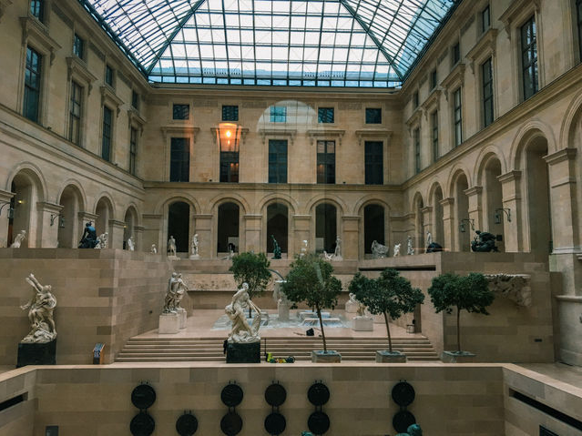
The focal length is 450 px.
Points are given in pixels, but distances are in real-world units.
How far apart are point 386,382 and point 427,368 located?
1134 mm

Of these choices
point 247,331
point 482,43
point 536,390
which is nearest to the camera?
point 536,390

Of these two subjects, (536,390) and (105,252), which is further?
(105,252)

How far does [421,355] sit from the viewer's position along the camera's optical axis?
18099 mm

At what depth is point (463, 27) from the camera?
93.5 ft

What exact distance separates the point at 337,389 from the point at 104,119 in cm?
2914

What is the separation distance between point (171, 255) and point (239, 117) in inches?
550

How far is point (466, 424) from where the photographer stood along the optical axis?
1168cm

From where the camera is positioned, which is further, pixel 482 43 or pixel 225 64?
pixel 225 64

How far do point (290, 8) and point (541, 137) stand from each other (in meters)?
25.7

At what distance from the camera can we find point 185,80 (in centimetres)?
4283

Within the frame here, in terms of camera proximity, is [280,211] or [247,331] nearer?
[247,331]

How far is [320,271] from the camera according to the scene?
17048 mm

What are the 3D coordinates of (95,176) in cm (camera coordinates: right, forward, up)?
(-1339, 3102, 286)

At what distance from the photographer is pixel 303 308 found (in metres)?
30.3

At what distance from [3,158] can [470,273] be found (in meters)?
21.5

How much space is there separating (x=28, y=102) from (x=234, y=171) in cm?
1903

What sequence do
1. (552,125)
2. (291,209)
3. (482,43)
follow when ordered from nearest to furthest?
1. (552,125)
2. (482,43)
3. (291,209)

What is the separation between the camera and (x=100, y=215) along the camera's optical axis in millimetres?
33642

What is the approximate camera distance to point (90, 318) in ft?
55.0

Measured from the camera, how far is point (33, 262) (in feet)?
55.1

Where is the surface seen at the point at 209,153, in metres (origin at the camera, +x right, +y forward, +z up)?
(-7.47, 41.37, 5.89)

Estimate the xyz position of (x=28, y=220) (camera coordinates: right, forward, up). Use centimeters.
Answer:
(-1389, 2402, -14)
